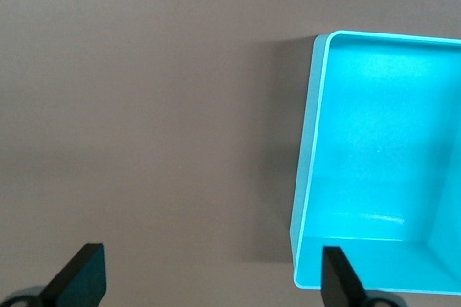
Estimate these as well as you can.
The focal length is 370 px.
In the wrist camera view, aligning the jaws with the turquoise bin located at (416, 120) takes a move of 25.9 cm right and 1.7 cm up.
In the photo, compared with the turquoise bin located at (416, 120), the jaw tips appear lower.
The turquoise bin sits 51.6 cm from the camera.
